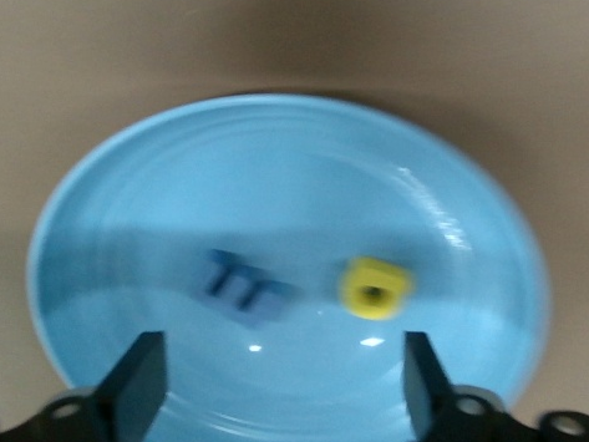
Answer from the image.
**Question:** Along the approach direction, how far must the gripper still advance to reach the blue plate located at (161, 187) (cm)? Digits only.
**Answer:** 2.5

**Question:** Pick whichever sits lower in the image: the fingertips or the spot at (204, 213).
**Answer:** the fingertips

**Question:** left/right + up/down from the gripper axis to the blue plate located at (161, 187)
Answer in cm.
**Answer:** 4.9 to the left, 5.2 up

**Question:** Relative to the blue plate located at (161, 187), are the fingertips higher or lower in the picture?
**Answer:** lower

